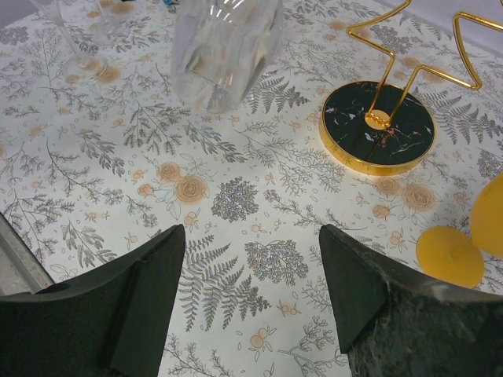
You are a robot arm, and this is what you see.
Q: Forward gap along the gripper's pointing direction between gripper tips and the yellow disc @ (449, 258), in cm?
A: Around 8.3 centimeters to go.
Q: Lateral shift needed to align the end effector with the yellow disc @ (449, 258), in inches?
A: Best guess: 8.8 inches to the right.
